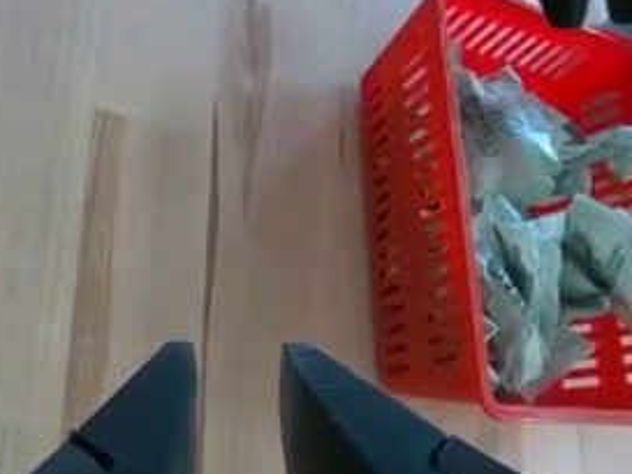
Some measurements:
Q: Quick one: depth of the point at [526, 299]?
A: 26.3 cm
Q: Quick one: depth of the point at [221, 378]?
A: 23.8 cm
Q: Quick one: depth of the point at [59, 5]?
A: 24.0 cm
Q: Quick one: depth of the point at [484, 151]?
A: 27.2 cm
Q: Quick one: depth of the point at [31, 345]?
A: 20.4 cm
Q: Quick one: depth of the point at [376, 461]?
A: 7.6 cm
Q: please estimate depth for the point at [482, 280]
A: 25.9 cm
